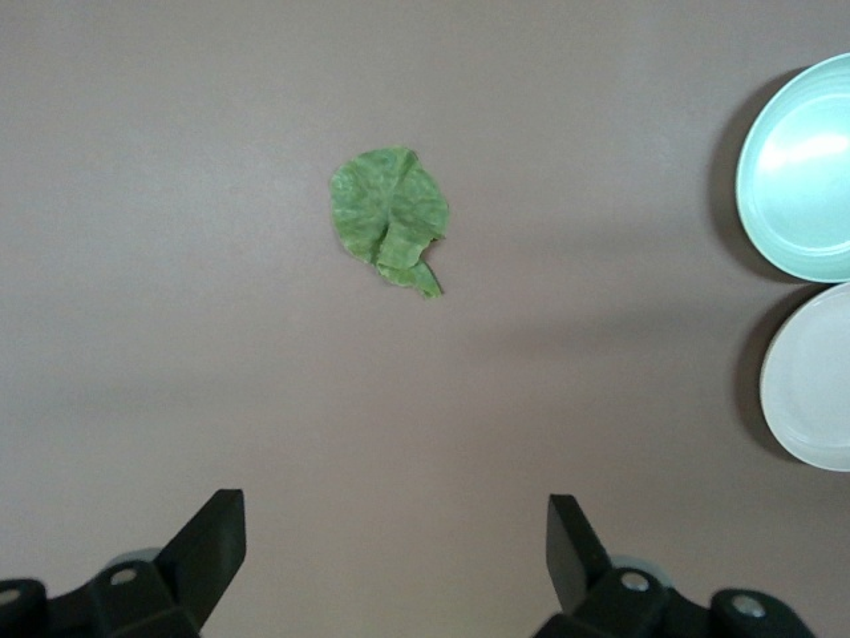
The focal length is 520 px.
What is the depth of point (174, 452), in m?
0.545
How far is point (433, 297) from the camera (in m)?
0.508
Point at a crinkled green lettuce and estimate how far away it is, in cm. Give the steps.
Position in the image: (388, 205)
Endpoints: (389, 148), (389, 281)
Size in the image = 281 - 148 = 133 px
Physical size: about 12.3 cm
Distance from the camera = focal length * physical size / size in the image = 520 * 12.3 / 133 = 48.1 cm
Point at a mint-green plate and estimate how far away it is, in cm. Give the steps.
Position in the image: (792, 189)
Endpoints: (792, 80), (792, 274)
Size in the image = 274 - 80 = 194 px
Physical size: about 17.1 cm
Distance from the camera = focal length * physical size / size in the image = 520 * 17.1 / 194 = 45.8 cm
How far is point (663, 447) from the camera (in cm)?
53.9
